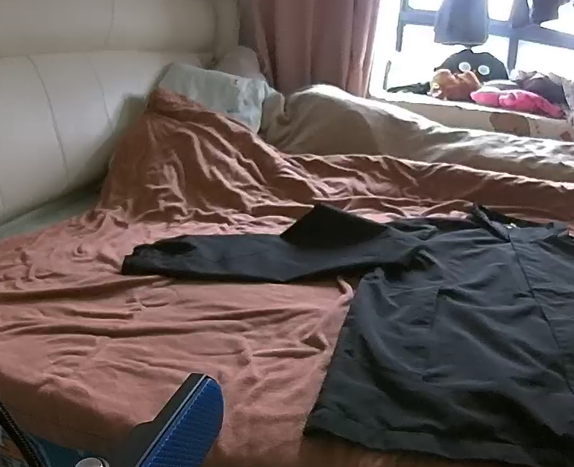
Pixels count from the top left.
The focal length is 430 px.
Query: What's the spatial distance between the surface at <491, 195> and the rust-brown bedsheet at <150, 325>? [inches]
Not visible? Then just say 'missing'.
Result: 34.9 in
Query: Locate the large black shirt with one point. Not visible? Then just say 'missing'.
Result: <504, 325>
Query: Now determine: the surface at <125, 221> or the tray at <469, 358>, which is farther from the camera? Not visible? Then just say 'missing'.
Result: missing
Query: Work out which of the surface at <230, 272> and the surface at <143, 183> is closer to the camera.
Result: the surface at <230, 272>
